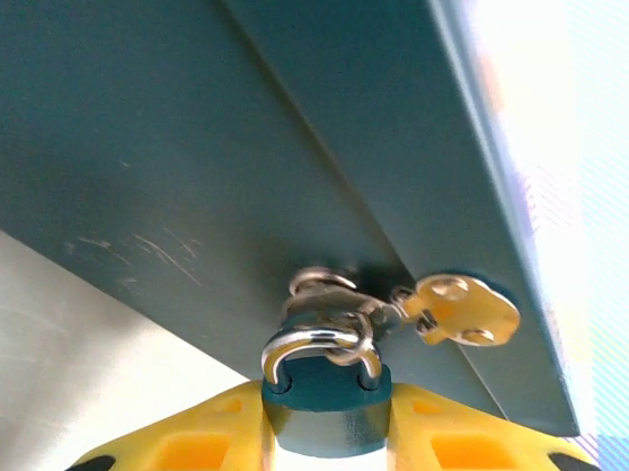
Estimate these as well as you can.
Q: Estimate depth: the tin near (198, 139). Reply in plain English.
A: It's about 2.1 in away.
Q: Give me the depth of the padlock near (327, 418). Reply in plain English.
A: Maybe 3.1 in.
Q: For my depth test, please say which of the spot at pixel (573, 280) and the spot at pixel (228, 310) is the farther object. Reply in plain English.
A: The spot at pixel (573, 280), it's more distant.
